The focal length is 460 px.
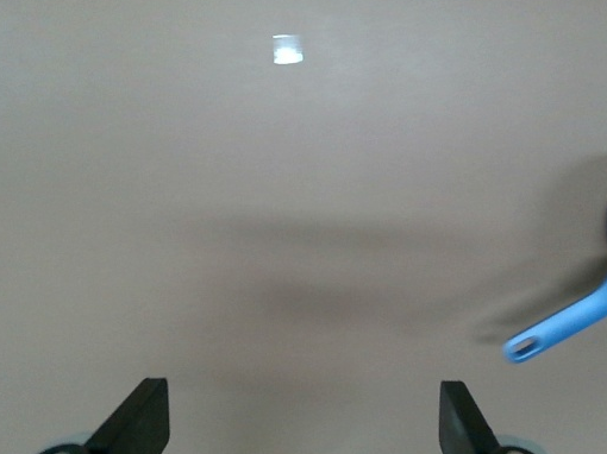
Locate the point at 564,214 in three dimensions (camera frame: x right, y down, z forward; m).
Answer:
(0.311, -0.015, 0.527)

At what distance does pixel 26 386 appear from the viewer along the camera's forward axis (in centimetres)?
64.4

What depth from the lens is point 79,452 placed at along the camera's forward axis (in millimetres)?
112

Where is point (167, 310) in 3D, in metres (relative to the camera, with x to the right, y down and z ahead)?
(-0.172, 0.107, 0.601)

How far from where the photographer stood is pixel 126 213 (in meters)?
0.577

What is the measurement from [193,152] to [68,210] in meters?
0.175

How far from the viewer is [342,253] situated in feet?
1.850

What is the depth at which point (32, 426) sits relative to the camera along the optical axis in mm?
657

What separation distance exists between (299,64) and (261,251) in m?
0.225

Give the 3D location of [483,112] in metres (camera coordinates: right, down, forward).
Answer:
(0.206, -0.131, 0.511)

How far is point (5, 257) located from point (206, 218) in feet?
0.871

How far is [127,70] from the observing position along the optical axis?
0.538 m

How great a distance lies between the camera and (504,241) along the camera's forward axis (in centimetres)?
54.2

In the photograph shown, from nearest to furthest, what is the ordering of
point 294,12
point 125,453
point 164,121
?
point 125,453 < point 294,12 < point 164,121

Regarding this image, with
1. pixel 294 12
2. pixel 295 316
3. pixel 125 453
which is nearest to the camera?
pixel 125 453

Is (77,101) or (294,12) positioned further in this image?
(77,101)

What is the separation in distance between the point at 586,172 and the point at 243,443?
1.826 ft

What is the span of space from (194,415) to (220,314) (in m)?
0.151

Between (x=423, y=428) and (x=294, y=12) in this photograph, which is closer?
(x=294, y=12)

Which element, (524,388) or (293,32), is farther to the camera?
(524,388)

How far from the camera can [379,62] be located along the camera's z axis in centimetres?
50.9

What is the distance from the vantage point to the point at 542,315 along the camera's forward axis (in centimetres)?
55.7

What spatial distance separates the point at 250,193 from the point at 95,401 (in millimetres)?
358
